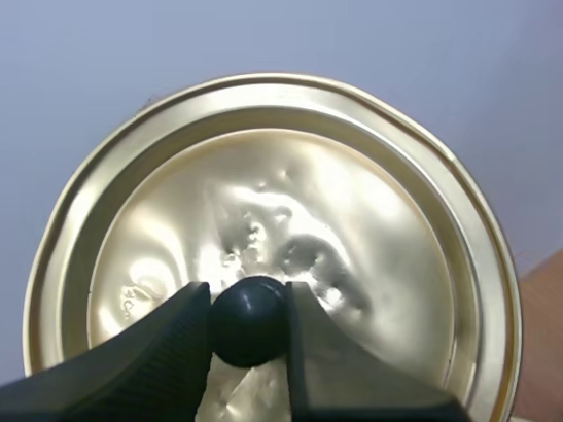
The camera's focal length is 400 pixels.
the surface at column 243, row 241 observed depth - 145 mm.
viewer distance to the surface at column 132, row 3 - 215 mm.
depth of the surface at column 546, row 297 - 485 mm.
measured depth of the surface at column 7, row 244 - 263 mm.
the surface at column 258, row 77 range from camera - 142 mm.
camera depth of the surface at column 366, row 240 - 141 mm.
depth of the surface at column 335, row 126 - 141 mm.
